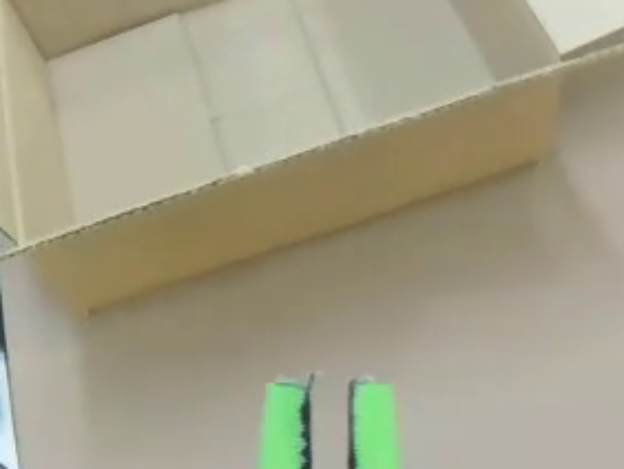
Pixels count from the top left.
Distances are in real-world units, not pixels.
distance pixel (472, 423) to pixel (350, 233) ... 15.5 cm
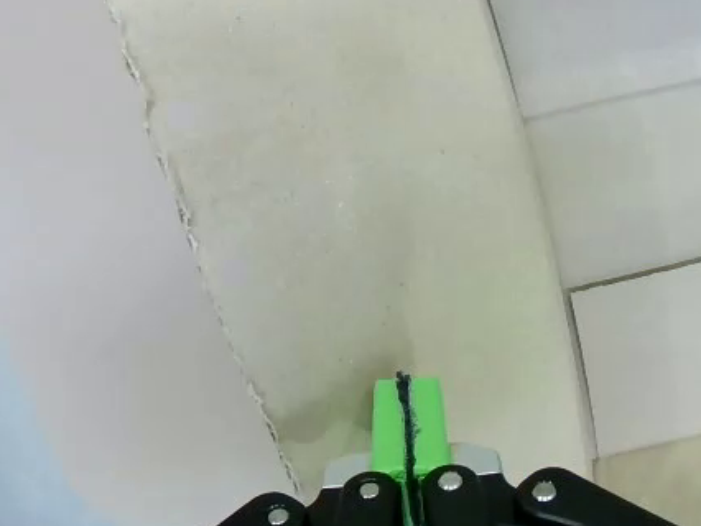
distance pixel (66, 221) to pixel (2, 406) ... 192.1 cm
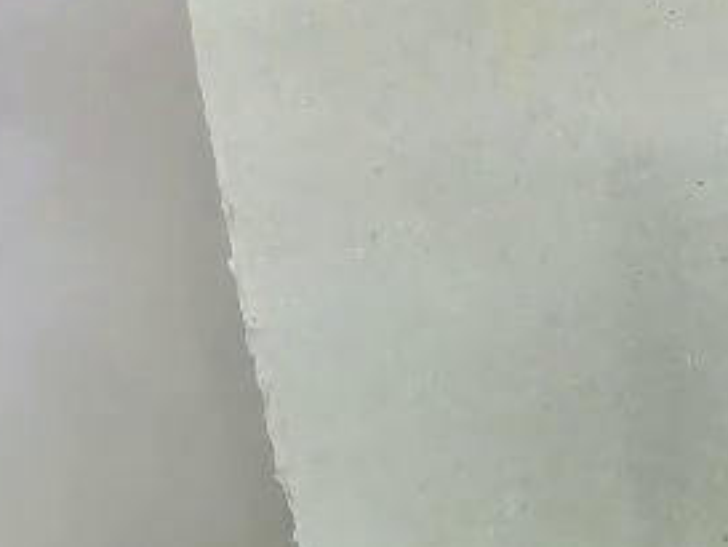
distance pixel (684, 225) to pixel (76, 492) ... 19.9 cm
